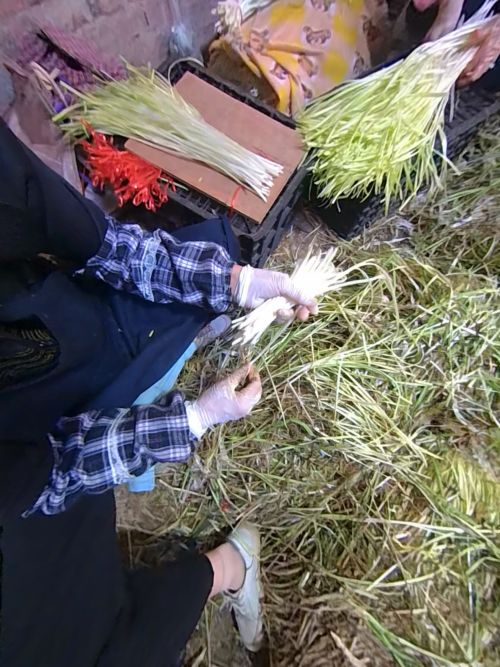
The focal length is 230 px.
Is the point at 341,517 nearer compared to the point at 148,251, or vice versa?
the point at 148,251

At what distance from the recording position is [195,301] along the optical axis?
371 millimetres

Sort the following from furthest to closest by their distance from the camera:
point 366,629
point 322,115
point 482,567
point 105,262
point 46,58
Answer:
point 46,58 → point 322,115 → point 482,567 → point 366,629 → point 105,262

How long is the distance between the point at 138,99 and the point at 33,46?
0.427 meters

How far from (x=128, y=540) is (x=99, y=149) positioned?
0.990 metres

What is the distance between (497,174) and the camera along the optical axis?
791 millimetres

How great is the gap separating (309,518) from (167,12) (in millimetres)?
1605

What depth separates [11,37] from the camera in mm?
638

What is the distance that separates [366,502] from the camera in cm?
52.9

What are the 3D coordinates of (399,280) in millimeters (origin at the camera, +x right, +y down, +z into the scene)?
(397, -142, 605)

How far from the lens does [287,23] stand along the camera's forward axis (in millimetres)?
728

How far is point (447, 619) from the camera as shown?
1.411 feet

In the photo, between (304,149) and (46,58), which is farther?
(46,58)

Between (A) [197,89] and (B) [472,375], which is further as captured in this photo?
(A) [197,89]

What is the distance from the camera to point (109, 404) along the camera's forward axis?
391 millimetres

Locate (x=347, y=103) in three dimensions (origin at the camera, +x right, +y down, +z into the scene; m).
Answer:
(0.253, -0.600, 0.595)

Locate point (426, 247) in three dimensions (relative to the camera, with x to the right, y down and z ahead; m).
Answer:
(0.634, -0.311, 0.821)

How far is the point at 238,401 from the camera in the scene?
0.354m

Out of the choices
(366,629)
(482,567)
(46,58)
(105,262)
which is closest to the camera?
(105,262)

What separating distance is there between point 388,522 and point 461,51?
1222mm

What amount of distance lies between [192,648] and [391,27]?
2067 mm

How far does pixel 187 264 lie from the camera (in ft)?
1.112

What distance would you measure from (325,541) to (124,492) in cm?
56.2
